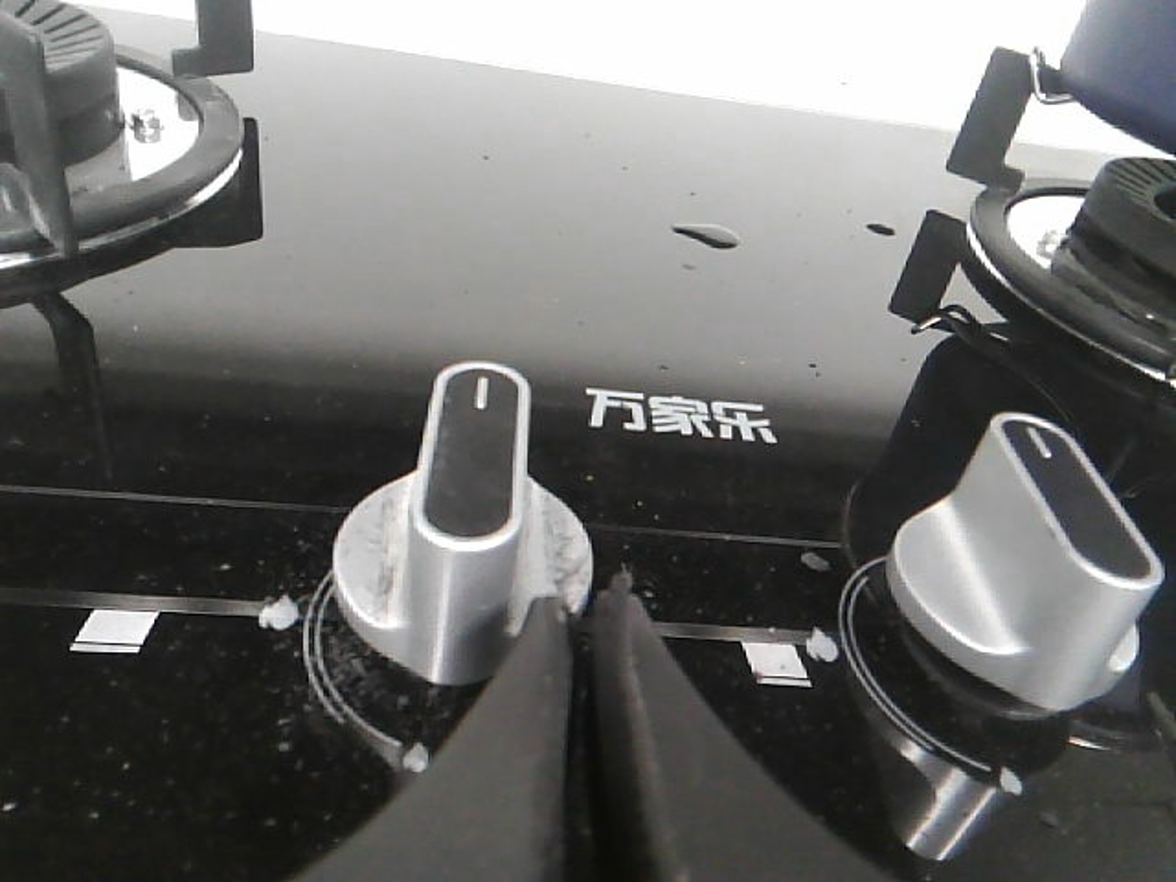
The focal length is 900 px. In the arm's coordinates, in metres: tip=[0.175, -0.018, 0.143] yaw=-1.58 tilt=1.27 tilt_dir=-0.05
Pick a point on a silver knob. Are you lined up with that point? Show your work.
Silver knob: at (469, 533)
Going straight down, the gripper lands at: (544, 810)
Gap right in the image ≈ -0.017 m
Gap up in the image ≈ 0.017 m
Image right, in the arm's axes = (cos(yaw), sin(yaw)) = (cos(-1.58), sin(-1.58)) = (-0.009, -1.000)
Image up, in the arm's axes = (-sin(yaw), cos(yaw)) = (1.000, -0.009)
Move = gap right × image right + gap up × image up = -0.017 × (-0.009, -1.000) + 0.017 × (1.000, -0.009) = (0.017, 0.017) m
Target = tip + move = (0.175, -0.018) + (0.017, 0.017) = (0.192, -0.001) m
Distance to move = √(0.017² + 0.017²) = 0.024 m
Lined up (within 0.02 m)? 0.024 ≥ 0.02, so no
